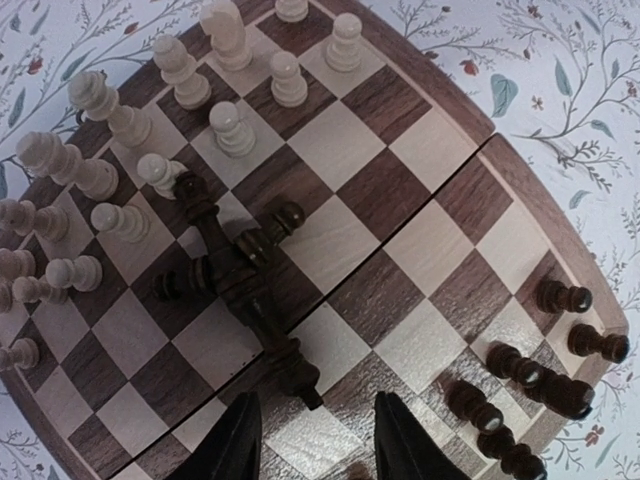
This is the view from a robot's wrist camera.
Question: Tell me how far into the scene pixel (345, 269) sits, measured from the camera. Answer in centimetres.
Answer: 13.3

Question: Determine whether pixel (241, 455) is positioned at a distance of less than 20 centimeters from the camera. Return a boolean.
Answer: True

Question: Can you tell how far pixel (199, 268) is from the camera in centimetres?
Answer: 11.9

Question: Let me know the depth of pixel (96, 434). Answer in centimetres.
Answer: 12.3

Question: farther from camera: pixel (581, 204) or pixel (593, 358)?
Answer: pixel (581, 204)

